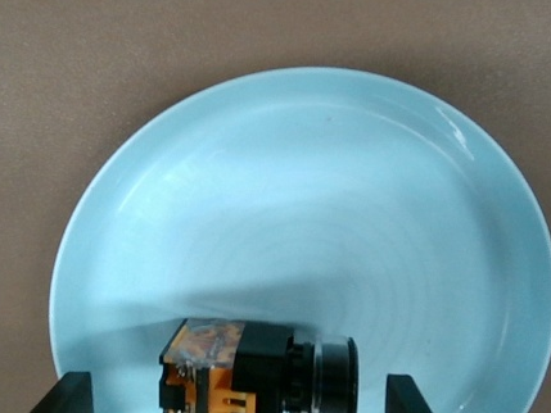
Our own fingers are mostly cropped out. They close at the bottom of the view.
Input: To aim at the blue plate seen at (315, 200), where should the TCP go, across and up or down (m)? Leave out the unit. Count left and up as positive.
Output: -0.027, 0.065
Input: What's the remaining forward stroke to the blue plate seen at (315, 200) (m)? Leave out the unit.
Output: 0.029
